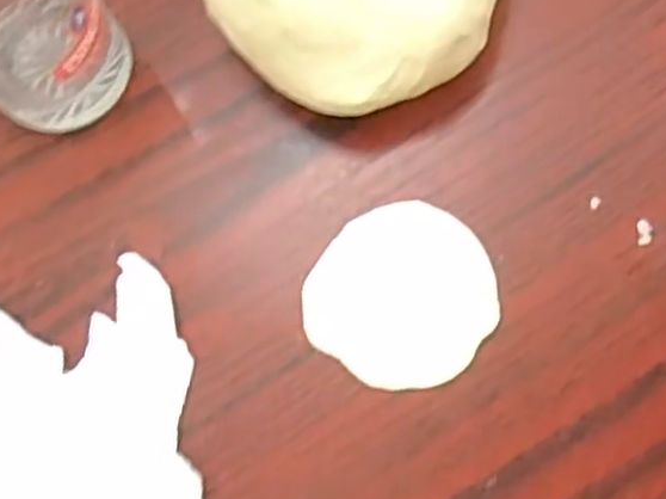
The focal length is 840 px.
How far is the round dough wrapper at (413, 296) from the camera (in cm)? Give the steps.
Edge pixels: (300, 300), (500, 300)
Real size ~ 8.1 cm
Size in the image = 500 - 300 = 200 px
Distance from the camera = focal length * real size / size in the image = 840 * 8.1 / 200 = 34.0 cm
